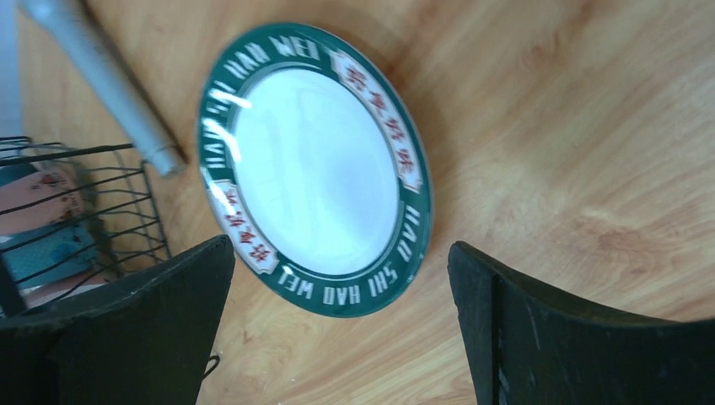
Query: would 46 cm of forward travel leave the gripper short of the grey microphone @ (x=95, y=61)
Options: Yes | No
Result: No
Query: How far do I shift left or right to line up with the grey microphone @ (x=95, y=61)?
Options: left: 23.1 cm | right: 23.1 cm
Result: left: 23.1 cm
